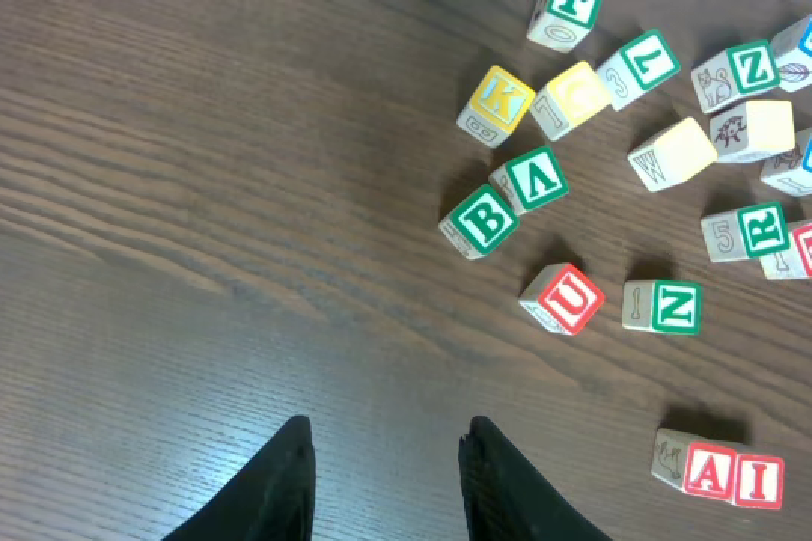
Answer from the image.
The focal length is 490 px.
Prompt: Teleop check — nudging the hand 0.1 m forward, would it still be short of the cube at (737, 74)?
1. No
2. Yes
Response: 2.

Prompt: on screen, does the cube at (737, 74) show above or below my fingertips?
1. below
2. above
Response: 2.

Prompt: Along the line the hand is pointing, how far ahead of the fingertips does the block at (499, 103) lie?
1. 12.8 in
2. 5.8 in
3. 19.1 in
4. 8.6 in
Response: 4.

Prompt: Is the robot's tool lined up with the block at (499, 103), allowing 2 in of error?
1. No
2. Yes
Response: 1.

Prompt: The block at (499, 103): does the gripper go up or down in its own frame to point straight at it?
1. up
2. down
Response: 1.

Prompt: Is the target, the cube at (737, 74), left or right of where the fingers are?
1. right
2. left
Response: 1.

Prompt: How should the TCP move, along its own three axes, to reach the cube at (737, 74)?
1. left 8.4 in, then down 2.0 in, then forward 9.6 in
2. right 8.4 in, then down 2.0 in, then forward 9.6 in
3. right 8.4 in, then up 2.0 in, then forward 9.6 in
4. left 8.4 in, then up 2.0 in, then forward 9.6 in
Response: 3.

